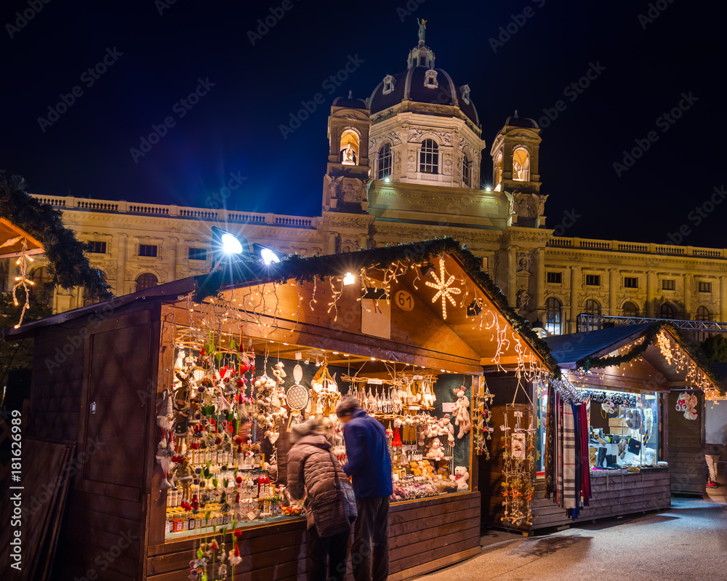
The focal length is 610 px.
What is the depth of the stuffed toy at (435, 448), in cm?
843.0
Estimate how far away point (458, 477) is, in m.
8.258
